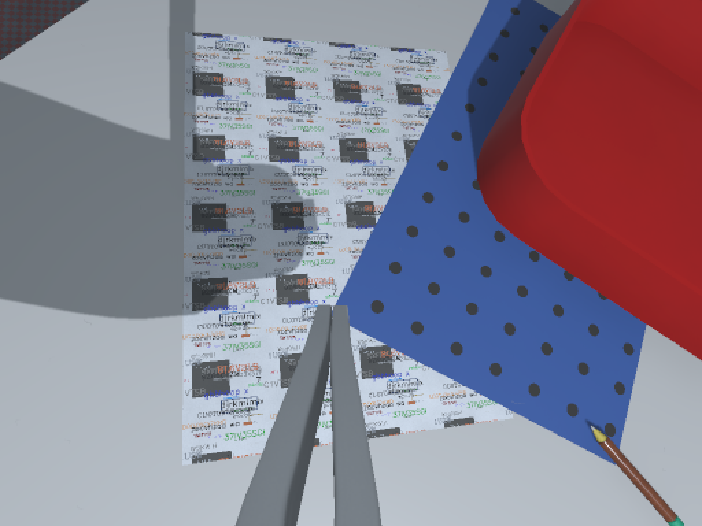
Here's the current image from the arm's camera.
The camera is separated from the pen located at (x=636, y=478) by two hundred sixty-five millimetres.
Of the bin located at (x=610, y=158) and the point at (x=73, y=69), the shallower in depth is the point at (x=73, y=69).
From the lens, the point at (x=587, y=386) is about two hundred eighty-four millimetres away.
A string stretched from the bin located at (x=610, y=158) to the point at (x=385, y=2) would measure two hundred thirty-six millimetres.
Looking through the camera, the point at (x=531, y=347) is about two hundred eighty-three millimetres away.
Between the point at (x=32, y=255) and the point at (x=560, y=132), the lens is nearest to the point at (x=32, y=255).
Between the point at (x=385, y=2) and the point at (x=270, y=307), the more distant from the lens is the point at (x=385, y=2).
